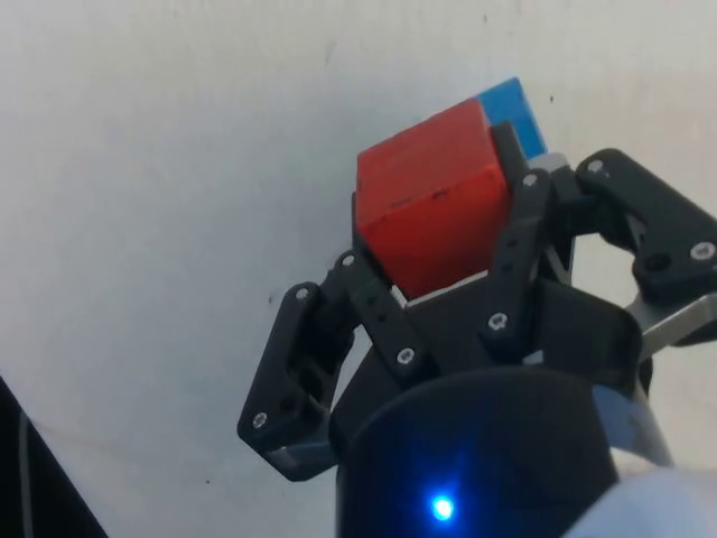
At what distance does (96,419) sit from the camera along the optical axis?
545mm

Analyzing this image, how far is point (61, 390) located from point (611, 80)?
442 millimetres

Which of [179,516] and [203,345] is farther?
[179,516]

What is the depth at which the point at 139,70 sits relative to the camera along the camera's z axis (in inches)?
14.85

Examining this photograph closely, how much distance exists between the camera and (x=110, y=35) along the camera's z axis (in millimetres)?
367

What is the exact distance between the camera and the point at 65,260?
45.6 cm

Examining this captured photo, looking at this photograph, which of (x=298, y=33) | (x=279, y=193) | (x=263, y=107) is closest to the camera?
(x=298, y=33)

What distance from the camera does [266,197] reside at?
419 millimetres

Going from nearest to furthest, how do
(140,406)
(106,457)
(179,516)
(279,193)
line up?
(279,193)
(140,406)
(106,457)
(179,516)

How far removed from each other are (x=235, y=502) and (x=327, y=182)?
329 mm

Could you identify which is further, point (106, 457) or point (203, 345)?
point (106, 457)

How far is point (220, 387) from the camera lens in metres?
0.518

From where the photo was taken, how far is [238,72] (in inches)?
14.74

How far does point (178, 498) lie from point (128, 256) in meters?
0.255

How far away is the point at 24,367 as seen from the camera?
1.691 ft

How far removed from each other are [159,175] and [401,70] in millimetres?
159

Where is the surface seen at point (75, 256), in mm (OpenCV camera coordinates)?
(-188, -16, 453)

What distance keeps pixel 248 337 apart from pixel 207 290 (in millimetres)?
47

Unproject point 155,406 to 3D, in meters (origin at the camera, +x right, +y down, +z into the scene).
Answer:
(-0.160, 0.098, 0.533)

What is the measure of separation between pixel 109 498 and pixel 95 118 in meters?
0.360

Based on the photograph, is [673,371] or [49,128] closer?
[49,128]

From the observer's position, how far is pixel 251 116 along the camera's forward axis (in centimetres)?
38.9

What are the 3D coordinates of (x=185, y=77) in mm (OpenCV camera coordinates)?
(-97, -112, 378)
